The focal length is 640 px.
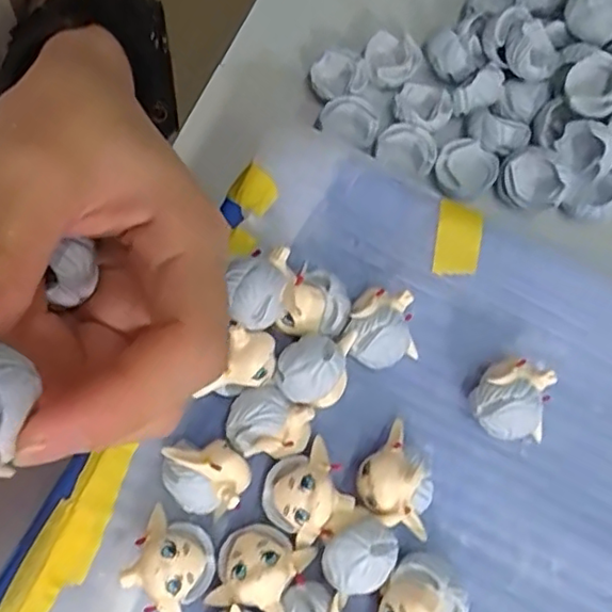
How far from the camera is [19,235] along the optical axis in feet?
0.458

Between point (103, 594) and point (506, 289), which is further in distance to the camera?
point (506, 289)

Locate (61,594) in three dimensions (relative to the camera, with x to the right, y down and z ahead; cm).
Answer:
(-7.7, 9.0, 20.0)

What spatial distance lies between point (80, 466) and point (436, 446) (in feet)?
0.396

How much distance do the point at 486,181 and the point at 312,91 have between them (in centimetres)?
8.3

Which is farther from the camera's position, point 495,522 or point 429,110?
point 429,110

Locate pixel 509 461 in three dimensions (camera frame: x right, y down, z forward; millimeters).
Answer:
(71, 55, 230)

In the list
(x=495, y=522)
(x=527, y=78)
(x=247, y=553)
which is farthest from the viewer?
(x=527, y=78)

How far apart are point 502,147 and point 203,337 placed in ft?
0.557

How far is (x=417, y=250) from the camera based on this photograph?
23.8 cm

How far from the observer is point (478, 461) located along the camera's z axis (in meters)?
0.230

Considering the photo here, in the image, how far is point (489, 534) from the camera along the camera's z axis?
0.223 meters

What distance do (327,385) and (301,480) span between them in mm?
32

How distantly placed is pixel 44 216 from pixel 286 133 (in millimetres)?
125

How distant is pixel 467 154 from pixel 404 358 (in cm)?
8.9

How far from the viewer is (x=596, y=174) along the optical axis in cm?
25.2

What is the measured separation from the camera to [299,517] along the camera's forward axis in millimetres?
203

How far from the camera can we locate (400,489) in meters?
0.205

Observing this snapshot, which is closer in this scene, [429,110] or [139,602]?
[139,602]

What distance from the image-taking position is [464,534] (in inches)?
8.82

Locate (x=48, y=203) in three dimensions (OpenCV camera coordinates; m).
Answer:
(-0.059, -0.024, 0.146)

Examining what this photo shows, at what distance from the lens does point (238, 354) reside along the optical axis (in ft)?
0.696

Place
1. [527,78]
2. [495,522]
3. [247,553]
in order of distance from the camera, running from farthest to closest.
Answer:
[527,78] → [495,522] → [247,553]
